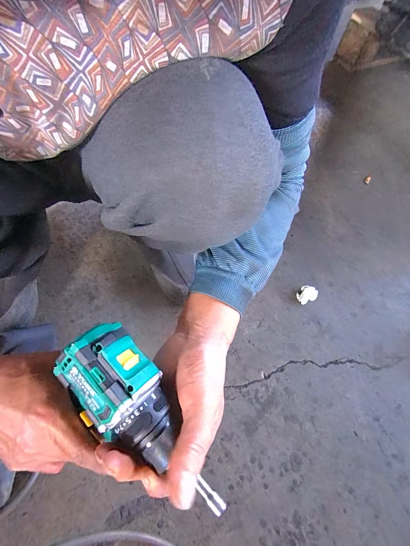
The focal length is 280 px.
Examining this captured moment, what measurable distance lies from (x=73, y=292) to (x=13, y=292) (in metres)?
0.105

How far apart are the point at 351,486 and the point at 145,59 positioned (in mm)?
617

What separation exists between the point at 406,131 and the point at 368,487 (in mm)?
1024

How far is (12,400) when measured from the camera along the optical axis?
0.236 meters

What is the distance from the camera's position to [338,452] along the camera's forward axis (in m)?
0.465

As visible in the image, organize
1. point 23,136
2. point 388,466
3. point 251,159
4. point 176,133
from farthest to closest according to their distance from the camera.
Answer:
point 388,466
point 23,136
point 251,159
point 176,133

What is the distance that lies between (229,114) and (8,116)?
0.545ft

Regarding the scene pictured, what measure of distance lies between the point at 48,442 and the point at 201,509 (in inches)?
12.17

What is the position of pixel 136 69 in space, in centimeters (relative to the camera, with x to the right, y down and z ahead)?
(-4.5, -13.2, 17.9)

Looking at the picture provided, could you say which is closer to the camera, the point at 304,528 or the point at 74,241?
the point at 304,528

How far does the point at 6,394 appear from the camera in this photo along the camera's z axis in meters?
0.239

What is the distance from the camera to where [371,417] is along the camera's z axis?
1.634ft

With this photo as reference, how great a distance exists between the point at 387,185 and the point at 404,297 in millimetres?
374

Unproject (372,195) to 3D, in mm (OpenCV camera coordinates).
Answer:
(478, -221, 785)

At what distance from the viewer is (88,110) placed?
204mm

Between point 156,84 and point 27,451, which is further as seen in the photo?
point 27,451

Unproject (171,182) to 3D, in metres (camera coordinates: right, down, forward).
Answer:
(-0.021, -0.057, 0.174)

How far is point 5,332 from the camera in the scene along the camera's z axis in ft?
1.497

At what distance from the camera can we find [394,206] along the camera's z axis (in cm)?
77.3

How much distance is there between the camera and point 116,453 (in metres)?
0.209

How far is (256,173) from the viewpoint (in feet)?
0.622

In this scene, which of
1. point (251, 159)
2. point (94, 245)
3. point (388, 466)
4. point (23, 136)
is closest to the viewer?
point (251, 159)
